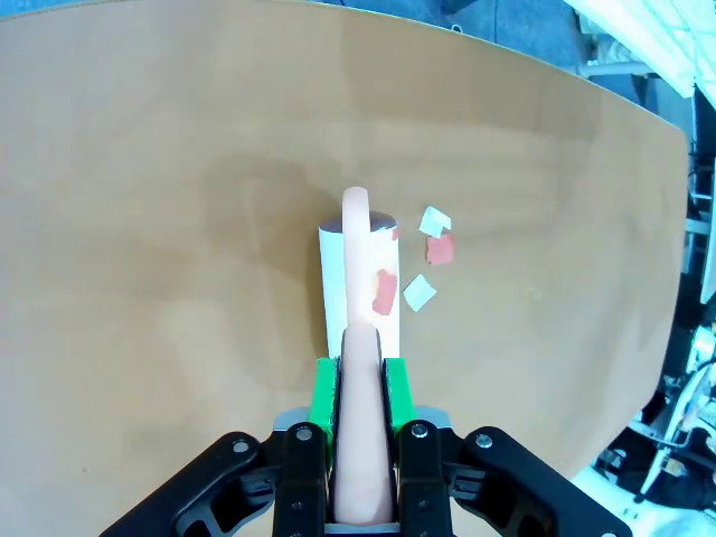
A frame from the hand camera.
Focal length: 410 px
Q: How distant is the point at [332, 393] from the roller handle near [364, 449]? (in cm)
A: 2.5
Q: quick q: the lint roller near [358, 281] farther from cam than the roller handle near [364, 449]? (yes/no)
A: yes
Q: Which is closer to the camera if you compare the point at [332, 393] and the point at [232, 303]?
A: point at [332, 393]
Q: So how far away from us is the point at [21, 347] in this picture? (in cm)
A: 15.7
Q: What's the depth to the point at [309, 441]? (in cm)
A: 10.6
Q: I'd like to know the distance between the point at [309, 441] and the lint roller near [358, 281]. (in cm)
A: 8.2
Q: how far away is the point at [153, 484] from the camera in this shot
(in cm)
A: 20.6
